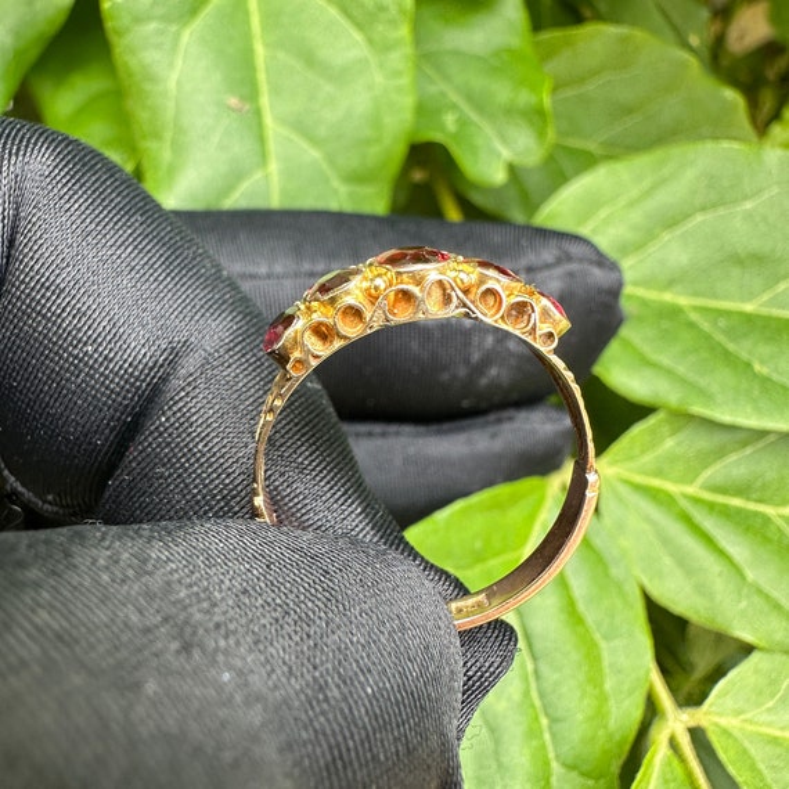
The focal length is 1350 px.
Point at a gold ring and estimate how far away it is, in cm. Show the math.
Position in the image: (422, 302)
Opposite edges: (348, 269), (577, 543)
Apparent size = √((577 − 348)² + (543 − 269)²) = 357 px
True size ≈ 2.0 cm
Depth = focal length × true size / apparent size = 1350 × 2.0 / 357 = 7.6 cm
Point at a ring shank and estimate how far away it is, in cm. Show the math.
Position in the image: (550, 543)
Opposite edges: (256, 451), (586, 526)
Apparent size = √((586 − 256)² + (526 − 451)²) = 338 px
True size ≈ 2.0 cm
Depth = focal length × true size / apparent size = 1350 × 2.0 / 338 = 8.0 cm
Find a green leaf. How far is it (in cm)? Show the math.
Position in the image: (616, 110)
Opposite edges: (458, 184), (702, 68)
Apparent size = √((702 − 458)² + (184 − 68)²) = 270 px
True size ≈ 2.3 cm
Depth = focal length × true size / apparent size = 1350 × 2.3 / 270 = 11.5 cm
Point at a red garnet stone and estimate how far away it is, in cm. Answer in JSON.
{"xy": [411, 256], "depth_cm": 7.3}
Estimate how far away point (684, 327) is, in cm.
9.8
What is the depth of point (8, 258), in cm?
7.3
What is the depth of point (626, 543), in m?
0.098
